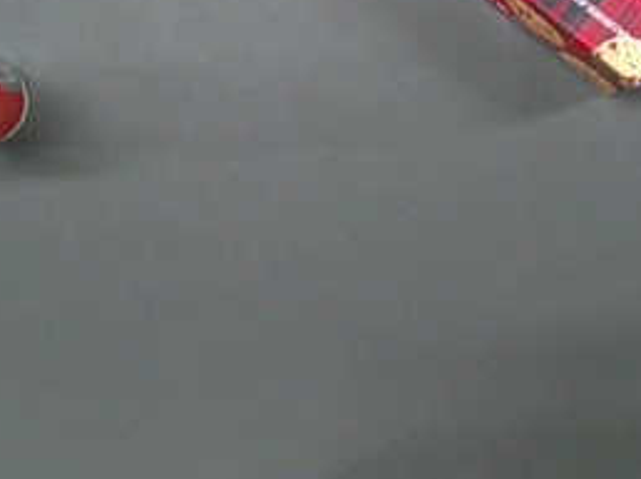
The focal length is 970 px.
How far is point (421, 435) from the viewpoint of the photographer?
0.608 meters

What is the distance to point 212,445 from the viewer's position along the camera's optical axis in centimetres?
62.0

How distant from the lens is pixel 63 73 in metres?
0.599

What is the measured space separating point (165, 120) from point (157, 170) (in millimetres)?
31

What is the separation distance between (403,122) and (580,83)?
11.0cm

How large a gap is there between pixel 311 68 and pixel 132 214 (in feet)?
0.463

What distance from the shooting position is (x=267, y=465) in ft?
2.030

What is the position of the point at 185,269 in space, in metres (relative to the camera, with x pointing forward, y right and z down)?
(0.608, -0.081, 0.018)

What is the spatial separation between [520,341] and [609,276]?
0.226 ft

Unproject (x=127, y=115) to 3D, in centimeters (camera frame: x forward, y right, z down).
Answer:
(60.0, -11.5, -7.6)

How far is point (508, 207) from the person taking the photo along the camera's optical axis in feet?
1.923

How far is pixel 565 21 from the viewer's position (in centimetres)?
45.4

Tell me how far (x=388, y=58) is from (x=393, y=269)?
0.425ft

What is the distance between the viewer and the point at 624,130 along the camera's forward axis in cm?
57.3

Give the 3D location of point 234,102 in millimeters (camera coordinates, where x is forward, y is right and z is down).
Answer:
(593, -51, -83)

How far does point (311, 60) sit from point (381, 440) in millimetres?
240

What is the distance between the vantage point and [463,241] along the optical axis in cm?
59.2

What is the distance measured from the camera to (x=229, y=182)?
0.599m
